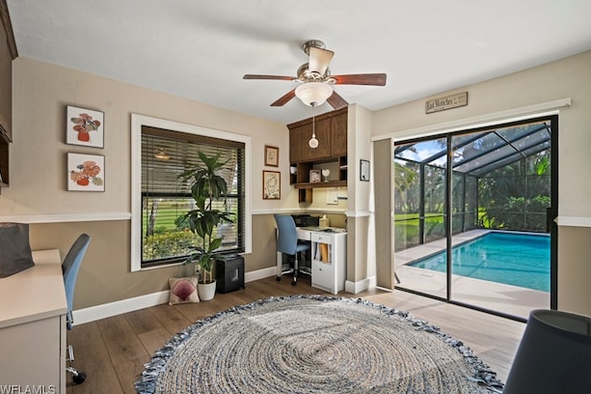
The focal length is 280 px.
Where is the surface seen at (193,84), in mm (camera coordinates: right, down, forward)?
(-1118, -1232, 3025)

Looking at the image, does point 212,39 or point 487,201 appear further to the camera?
point 487,201

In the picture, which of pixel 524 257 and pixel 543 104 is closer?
pixel 543 104

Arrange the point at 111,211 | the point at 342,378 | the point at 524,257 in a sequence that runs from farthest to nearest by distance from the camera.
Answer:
the point at 524,257 → the point at 111,211 → the point at 342,378

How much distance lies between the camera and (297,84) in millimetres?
3001

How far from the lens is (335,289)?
3.58m

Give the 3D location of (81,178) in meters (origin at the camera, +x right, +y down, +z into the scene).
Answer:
(-2.11, -0.19, 2.74)

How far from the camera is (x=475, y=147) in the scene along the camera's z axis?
345cm

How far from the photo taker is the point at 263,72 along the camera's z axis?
2.73 metres

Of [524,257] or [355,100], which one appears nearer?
[355,100]

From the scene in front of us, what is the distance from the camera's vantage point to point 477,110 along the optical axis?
290 centimetres

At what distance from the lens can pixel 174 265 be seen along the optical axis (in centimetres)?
339

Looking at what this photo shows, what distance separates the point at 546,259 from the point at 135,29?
4.88 meters

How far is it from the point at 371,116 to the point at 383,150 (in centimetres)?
53

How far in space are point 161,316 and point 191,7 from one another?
9.25ft

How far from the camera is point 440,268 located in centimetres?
440

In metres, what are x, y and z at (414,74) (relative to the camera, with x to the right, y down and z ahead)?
(1.19, -1.22, 2.74)

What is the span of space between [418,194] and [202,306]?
127 inches

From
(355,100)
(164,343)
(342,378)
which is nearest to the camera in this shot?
(342,378)

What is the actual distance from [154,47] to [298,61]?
1.22 meters

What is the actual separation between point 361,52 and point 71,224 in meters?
3.14

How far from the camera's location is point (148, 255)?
10.7 ft

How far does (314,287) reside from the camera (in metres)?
3.85
